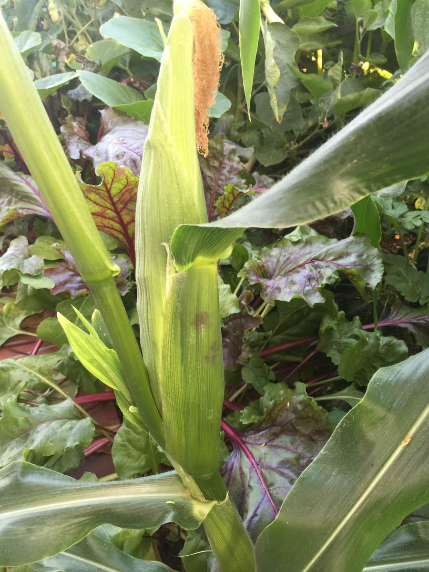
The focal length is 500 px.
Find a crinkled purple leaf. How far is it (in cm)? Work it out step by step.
Pixel: (272, 456)
Edges: (240, 515), (306, 395)
Apparent span = sqrt((306 - 240)^2 + (515 - 395)^2) = 137 px
Physical span: about 10.1 cm
Distance = focal length * physical span / apparent span = 500 * 10.1 / 137 = 36.9 cm
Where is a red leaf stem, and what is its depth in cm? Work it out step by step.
Pixel: (249, 455)
Edges: (222, 419), (277, 513)
Apparent span = sqrt((277 - 222)^2 + (513 - 419)^2) = 109 px
Physical span: about 8.8 cm
Distance = focal length * physical span / apparent span = 500 * 8.8 / 109 = 40.4 cm
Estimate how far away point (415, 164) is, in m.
0.180
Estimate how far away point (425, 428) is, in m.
0.254
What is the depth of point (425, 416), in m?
0.257
